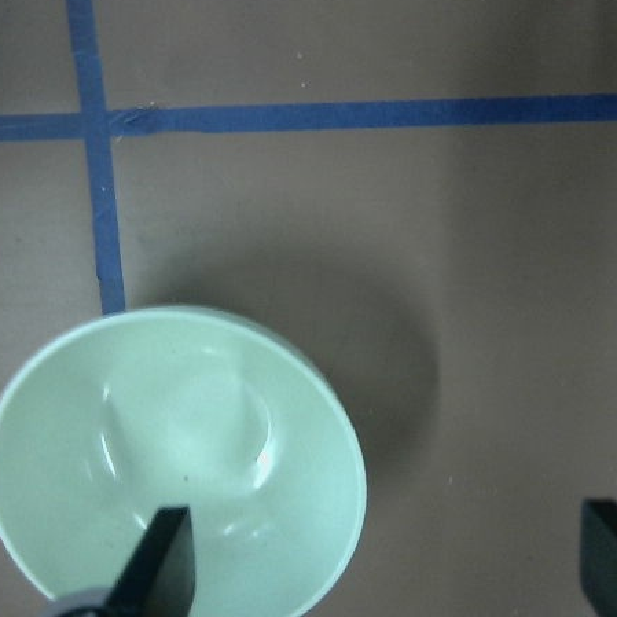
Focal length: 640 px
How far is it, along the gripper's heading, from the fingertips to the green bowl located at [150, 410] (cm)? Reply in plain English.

The green bowl located at [150, 410] lies ahead of the gripper tips, along the gripper axis, by 11.2 cm.

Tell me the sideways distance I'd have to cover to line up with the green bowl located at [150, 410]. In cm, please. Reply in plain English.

The left/right displacement of the green bowl located at [150, 410] relative to the tool tip is 9.1 cm to the left.

